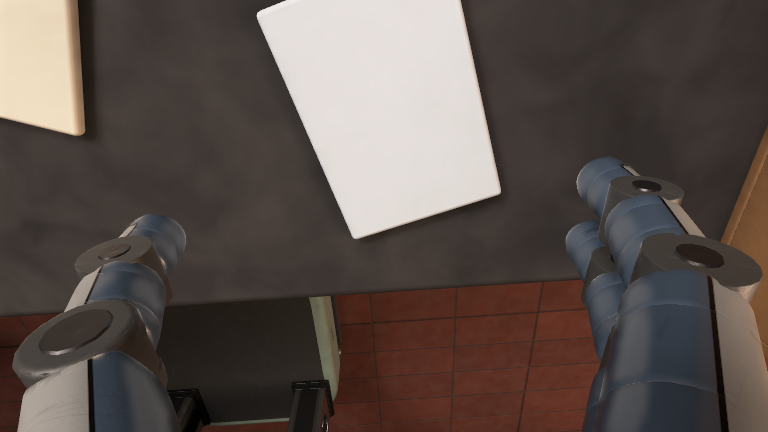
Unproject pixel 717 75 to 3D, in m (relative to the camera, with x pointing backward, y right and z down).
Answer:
(-0.217, 0.191, -0.080)

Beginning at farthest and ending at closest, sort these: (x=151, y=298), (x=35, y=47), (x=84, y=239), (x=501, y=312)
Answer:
1. (x=501, y=312)
2. (x=84, y=239)
3. (x=35, y=47)
4. (x=151, y=298)

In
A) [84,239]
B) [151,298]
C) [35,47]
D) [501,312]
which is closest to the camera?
[151,298]

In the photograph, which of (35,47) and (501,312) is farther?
(501,312)

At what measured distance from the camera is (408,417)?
1495mm

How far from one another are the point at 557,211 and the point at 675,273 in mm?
200

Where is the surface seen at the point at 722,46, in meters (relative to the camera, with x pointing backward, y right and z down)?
(-0.210, 0.187, -0.094)

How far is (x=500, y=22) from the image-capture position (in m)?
0.20

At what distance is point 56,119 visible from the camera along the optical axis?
0.21 metres

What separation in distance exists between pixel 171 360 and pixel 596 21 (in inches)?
43.60

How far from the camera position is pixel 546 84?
216 millimetres

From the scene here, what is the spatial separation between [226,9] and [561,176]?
21.5cm

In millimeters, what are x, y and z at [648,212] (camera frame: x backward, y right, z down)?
(-85, 59, -1)

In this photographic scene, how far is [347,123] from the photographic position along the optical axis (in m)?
0.21

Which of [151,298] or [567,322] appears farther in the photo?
[567,322]

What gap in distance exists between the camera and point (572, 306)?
1268 mm

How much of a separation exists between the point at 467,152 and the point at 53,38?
22.3 centimetres

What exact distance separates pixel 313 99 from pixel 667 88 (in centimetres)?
20.3

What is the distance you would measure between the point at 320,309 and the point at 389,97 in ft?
2.55

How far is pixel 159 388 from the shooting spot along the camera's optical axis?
0.225 ft

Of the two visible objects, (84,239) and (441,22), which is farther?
(84,239)

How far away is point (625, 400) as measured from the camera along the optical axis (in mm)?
47

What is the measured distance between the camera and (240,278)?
0.27 m
